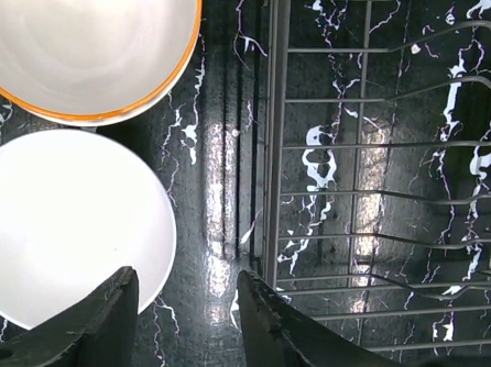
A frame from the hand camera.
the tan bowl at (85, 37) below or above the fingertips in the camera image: above
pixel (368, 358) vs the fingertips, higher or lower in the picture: lower
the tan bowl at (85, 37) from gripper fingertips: 0.17 m
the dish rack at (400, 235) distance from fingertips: 0.24 m
